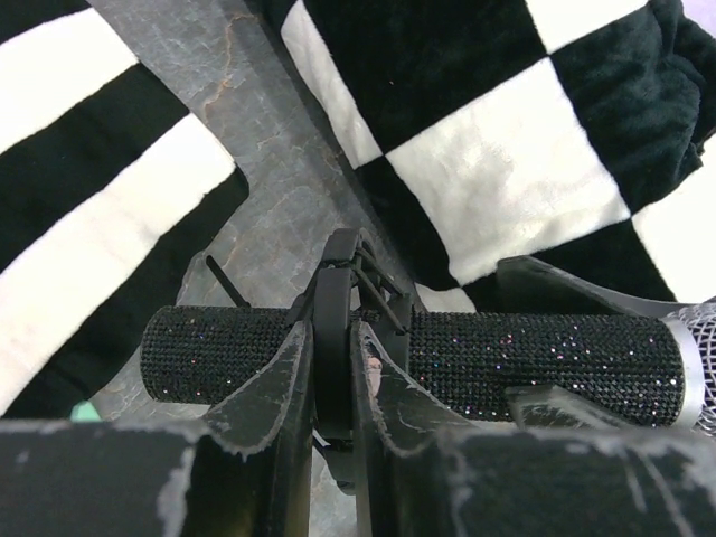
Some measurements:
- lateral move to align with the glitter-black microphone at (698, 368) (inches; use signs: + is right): 4.4
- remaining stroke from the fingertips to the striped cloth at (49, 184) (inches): 6.6
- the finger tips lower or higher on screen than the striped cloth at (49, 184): lower
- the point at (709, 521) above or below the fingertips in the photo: below
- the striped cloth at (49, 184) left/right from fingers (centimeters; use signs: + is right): -18.8
